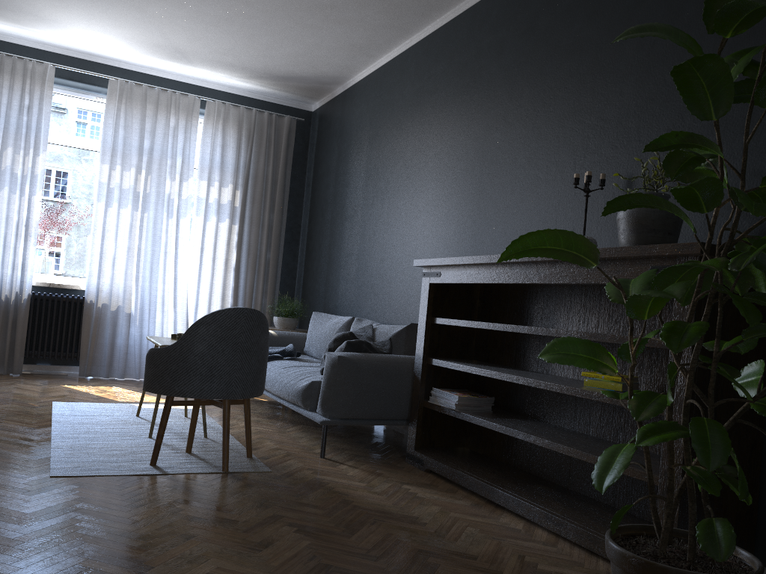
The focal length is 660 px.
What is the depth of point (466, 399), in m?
3.610
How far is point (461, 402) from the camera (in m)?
3.609
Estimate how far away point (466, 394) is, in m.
3.610
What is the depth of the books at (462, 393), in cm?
361.2
